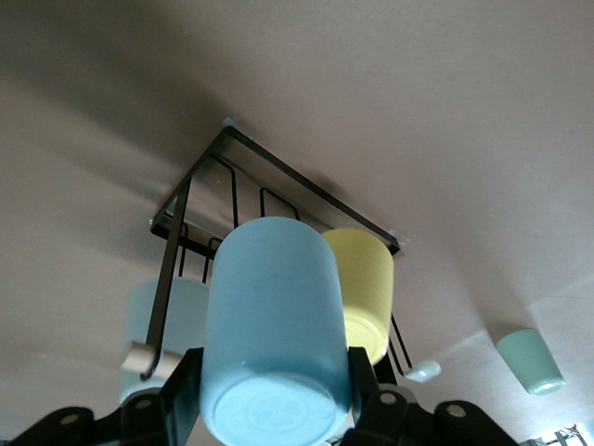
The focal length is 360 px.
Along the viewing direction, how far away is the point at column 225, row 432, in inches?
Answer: 5.3
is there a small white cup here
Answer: no
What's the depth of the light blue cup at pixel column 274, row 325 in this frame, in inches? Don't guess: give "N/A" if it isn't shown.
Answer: 5.4
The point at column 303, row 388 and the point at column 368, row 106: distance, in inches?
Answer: 9.5
